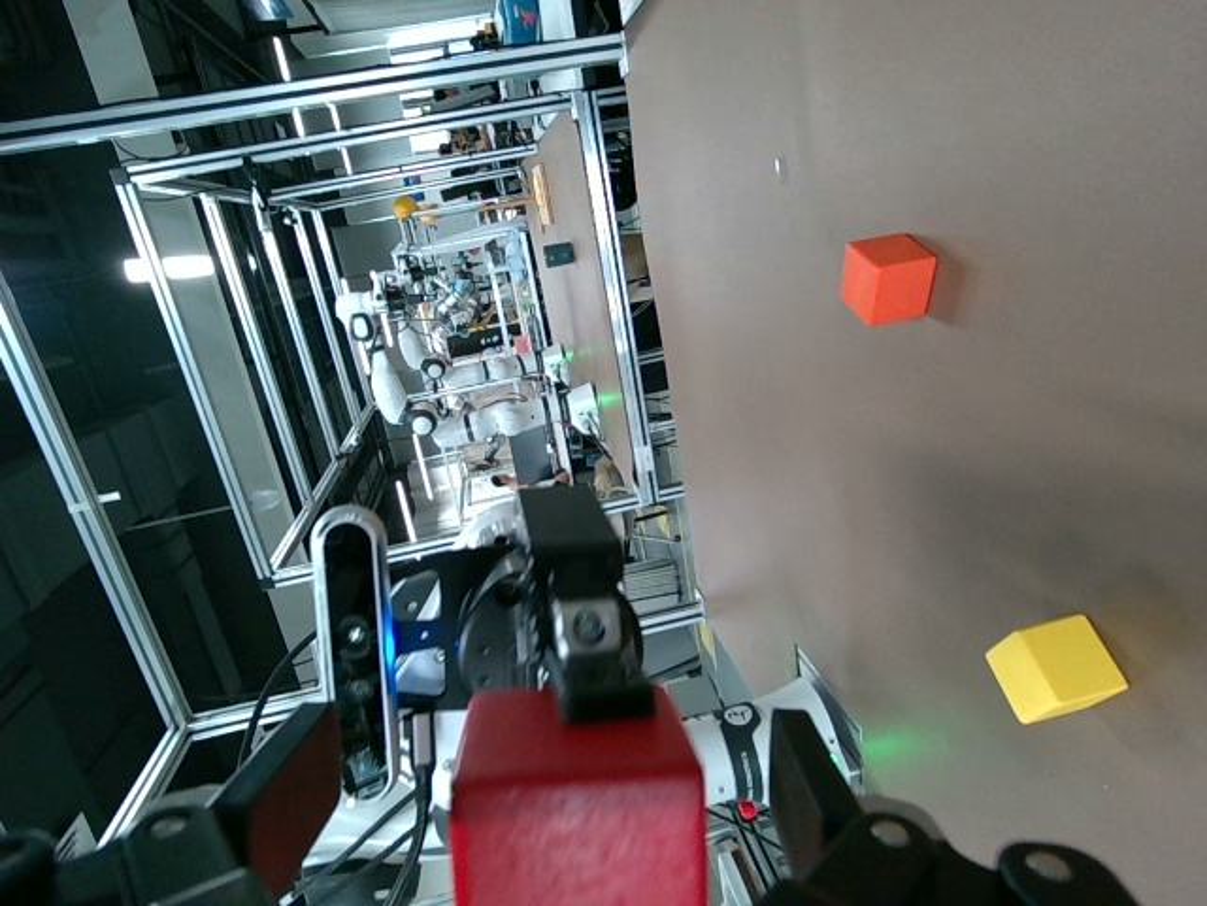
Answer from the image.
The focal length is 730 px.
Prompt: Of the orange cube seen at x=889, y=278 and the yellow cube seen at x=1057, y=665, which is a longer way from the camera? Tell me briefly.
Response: Looks like the orange cube.

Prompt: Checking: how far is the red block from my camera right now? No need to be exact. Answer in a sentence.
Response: Its depth is about 150mm.

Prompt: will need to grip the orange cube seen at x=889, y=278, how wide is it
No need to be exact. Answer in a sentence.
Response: That'd be about 67mm.

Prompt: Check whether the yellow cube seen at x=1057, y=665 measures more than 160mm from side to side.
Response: No

